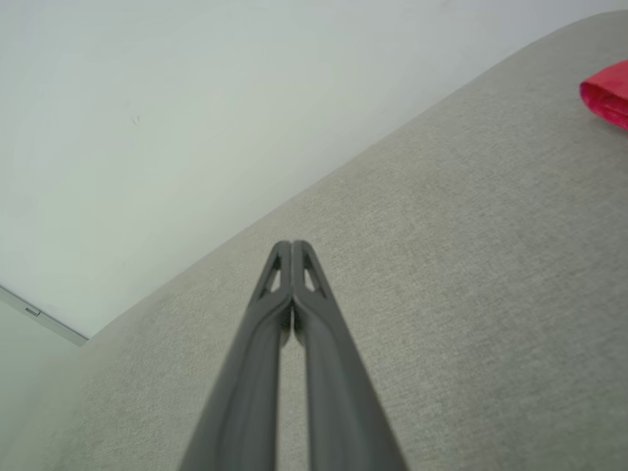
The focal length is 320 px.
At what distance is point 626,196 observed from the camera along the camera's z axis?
193 millimetres

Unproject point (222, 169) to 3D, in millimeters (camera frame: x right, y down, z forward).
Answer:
(-190, -136, 649)

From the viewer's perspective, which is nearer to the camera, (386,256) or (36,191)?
(386,256)

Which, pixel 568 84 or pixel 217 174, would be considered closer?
pixel 568 84

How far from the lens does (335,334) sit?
2.70 inches

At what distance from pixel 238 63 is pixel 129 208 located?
0.40 m

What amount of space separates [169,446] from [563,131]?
1.335 ft

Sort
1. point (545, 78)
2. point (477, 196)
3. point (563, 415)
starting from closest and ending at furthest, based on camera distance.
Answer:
point (563, 415), point (477, 196), point (545, 78)

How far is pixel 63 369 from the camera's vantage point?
0.62 metres

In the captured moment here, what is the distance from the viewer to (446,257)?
0.767 ft

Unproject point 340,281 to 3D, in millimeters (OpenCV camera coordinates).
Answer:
(22, 39, 275)

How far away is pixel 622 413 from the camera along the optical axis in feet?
0.45

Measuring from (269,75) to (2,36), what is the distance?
47.9 cm

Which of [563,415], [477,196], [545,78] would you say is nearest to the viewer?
[563,415]

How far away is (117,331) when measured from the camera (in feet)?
1.79

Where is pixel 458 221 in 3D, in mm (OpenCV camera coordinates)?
(108, -11, 250)

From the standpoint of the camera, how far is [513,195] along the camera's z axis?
23.8 cm

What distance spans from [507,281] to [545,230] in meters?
0.04

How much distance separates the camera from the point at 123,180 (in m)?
0.65

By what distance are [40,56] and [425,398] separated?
766mm

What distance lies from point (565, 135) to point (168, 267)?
0.79 metres

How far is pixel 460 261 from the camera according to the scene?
224 millimetres

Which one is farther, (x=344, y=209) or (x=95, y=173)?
(x=95, y=173)
